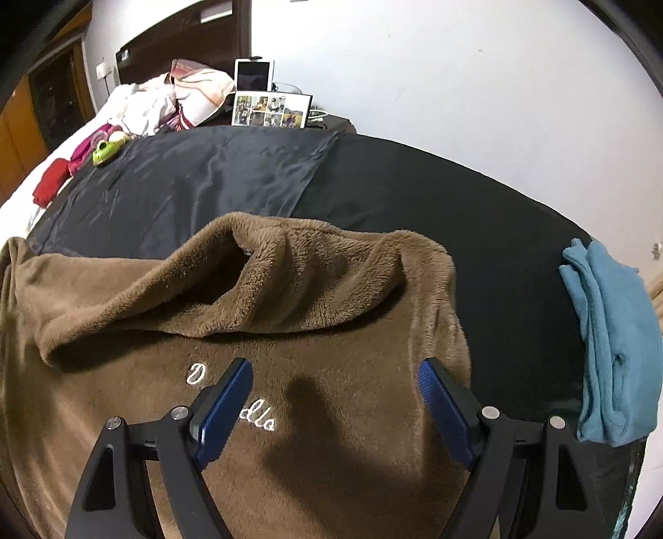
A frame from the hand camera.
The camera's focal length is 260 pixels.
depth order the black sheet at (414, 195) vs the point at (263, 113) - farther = The point at (263, 113)
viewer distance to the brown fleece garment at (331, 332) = 0.16 m
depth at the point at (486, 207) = 0.28 m
